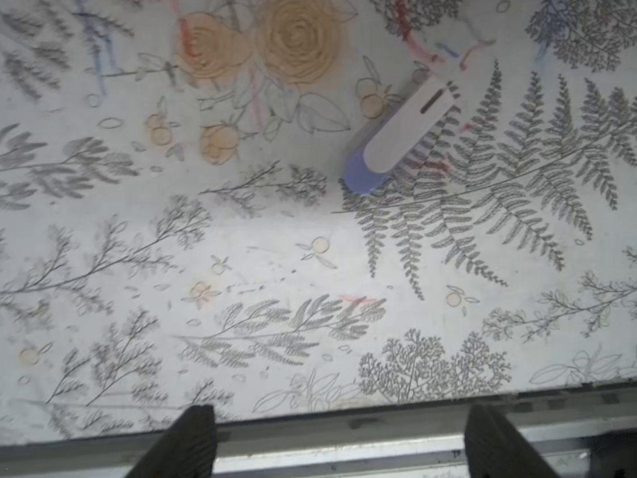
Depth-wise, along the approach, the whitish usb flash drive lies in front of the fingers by ten centimetres.
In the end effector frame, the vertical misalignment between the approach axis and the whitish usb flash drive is three centimetres up.
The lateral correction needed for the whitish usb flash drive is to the right.
